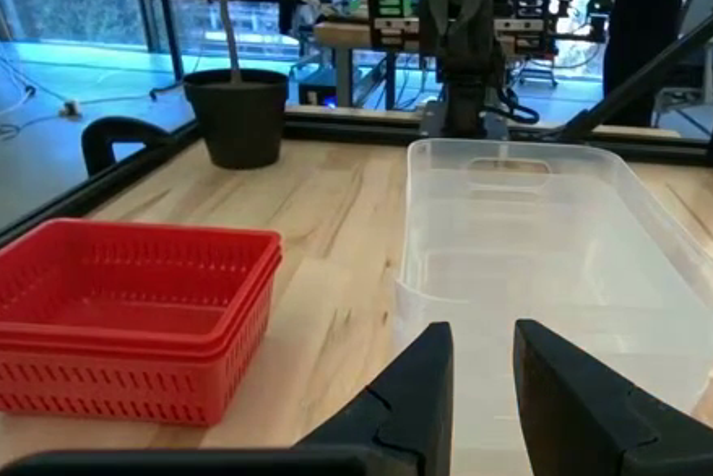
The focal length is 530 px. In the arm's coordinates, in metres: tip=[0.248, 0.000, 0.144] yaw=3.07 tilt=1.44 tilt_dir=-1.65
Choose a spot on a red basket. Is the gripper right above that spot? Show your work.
Red basket: at (36, 340)
Going straight down, the gripper lands: below the picture
Error right in the picture: about -0.197 m
Error up in the picture: about 0.115 m
Picture right, in the arm's axes = (cos(yaw), sin(yaw)) = (cos(3.07), sin(3.07)) = (-0.997, 0.072)
Picture up, in the arm's axes = (-sin(yaw), cos(yaw)) = (-0.072, -0.997)
Move = error right * picture right + error up * picture up = -0.197 * (-0.997, 0.072) + 0.115 * (-0.072, -0.997) = (0.188, -0.129) m
Goal = tip + move = (0.248, 0.000) + (0.188, -0.129) = (0.436, -0.129) m
Distance to move = sqrt(0.188^2 + (-0.129)^2) = 0.228 m
Lined up (within 0.02 m)? 0.228 >= 0.02, so no
